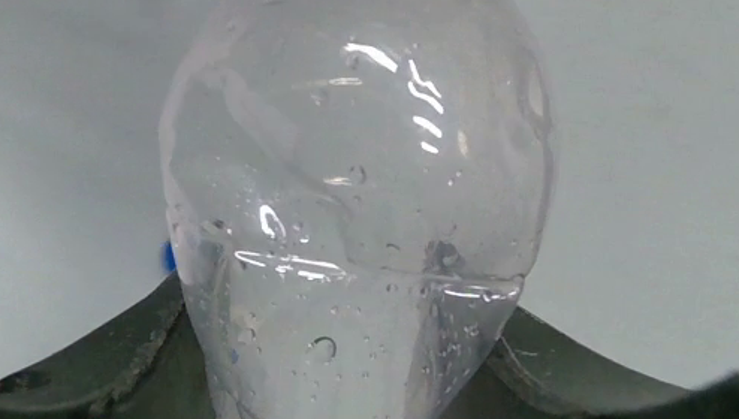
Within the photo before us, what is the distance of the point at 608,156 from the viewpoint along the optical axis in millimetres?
300

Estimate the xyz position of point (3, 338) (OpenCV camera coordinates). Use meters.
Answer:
(-0.289, 0.102, 0.498)

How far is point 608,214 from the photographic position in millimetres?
299

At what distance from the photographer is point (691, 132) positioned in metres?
0.28

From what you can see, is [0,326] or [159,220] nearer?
[159,220]

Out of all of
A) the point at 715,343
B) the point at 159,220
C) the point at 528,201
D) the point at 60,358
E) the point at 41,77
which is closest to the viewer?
the point at 60,358

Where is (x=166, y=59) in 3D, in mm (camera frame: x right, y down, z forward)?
(-141, -104, 434)

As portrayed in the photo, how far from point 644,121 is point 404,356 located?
0.817 feet

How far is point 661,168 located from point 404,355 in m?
0.24

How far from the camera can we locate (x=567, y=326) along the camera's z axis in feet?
1.00

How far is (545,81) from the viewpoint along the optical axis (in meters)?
0.32

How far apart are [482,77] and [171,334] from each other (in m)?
0.28

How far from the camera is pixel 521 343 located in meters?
0.09

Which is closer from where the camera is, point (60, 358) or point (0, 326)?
point (60, 358)

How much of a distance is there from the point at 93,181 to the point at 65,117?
63 mm

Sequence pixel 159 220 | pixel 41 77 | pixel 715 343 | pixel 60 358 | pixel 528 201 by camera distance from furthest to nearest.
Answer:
pixel 41 77 → pixel 159 220 → pixel 528 201 → pixel 715 343 → pixel 60 358

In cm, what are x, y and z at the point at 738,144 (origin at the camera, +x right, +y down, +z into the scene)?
(15.6, -2.8, 27.7)

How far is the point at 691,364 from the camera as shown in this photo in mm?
281

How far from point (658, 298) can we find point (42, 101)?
456mm

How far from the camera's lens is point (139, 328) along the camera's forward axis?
0.300 ft

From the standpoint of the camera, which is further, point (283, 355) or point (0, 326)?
point (0, 326)

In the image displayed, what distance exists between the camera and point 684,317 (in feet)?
0.93

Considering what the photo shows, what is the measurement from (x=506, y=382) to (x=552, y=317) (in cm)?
24.2
